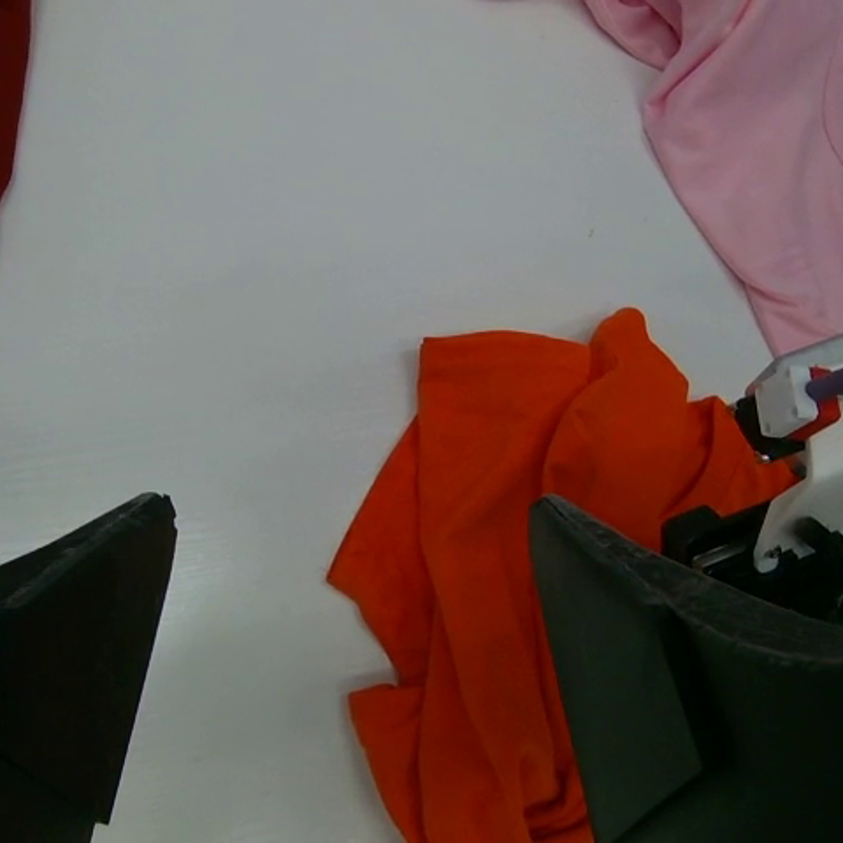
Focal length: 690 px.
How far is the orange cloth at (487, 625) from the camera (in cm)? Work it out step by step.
Real size: about 29.6 cm
Opposite edges: (387, 806), (647, 340)
Size in the image = sqrt((647 - 387)^2 + (806 - 340)^2) = 534 px
Distance from the camera = focal length * real size / size in the image = 690 * 29.6 / 534 = 38.2 cm
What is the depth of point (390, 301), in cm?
40.5
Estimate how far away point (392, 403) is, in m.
0.39
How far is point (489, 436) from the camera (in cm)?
36.4
